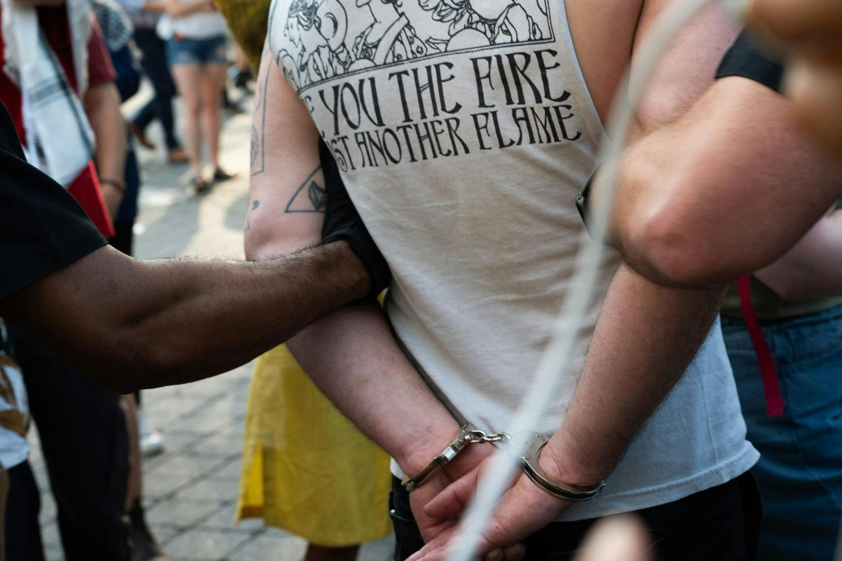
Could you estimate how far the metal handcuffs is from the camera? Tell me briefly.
The scene depth at the metal handcuffs is 1191 mm.

